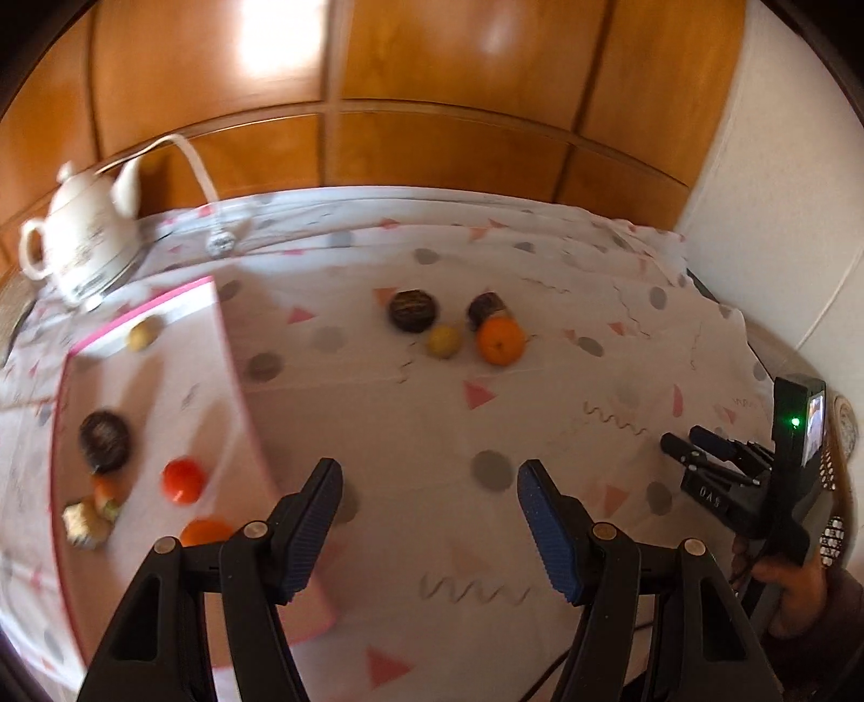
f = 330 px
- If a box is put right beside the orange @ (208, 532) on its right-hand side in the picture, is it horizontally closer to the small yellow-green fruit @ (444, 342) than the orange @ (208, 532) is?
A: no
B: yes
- B
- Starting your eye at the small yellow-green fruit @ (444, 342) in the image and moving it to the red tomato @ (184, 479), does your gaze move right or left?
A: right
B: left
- B
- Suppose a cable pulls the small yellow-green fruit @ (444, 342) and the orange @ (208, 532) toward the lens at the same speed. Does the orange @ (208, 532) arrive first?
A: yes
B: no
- A
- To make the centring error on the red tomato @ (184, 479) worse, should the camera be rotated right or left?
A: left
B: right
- B
